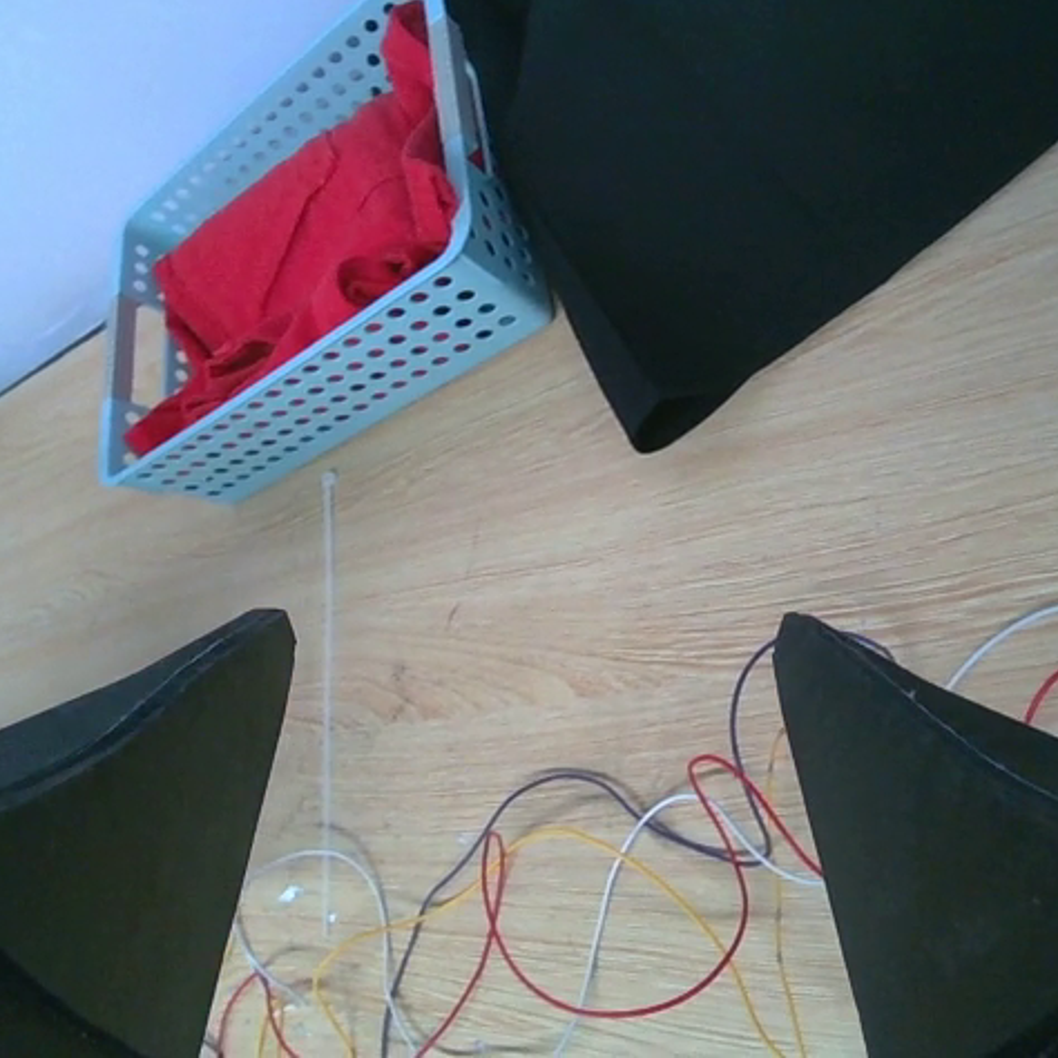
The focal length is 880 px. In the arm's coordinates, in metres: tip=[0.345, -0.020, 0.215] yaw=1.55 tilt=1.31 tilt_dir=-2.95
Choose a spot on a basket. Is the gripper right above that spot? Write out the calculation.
Basket: at (476, 300)
Spot straight below the gripper: (901, 743)
Offset right in the picture ≈ -0.147 m
Offset up in the picture ≈ 0.206 m
Picture right, in the arm's axes = (cos(yaw), sin(yaw)) = (cos(1.55), sin(1.55)) = (0.021, 1.000)
Picture up, in the arm's axes = (-sin(yaw), cos(yaw)) = (-1.000, 0.021)
Move = offset right × picture right + offset up × picture up = -0.147 × (0.021, 1.000) + 0.206 × (-1.000, 0.021) = (-0.209, -0.143) m
New position = tip + move = (0.345, -0.020) + (-0.209, -0.143) = (0.136, -0.163) m
Distance to move = √((-0.209)² + (-0.143)²) = 0.253 m
Lined up (within 0.02 m)? 0.253 ≥ 0.02, so no
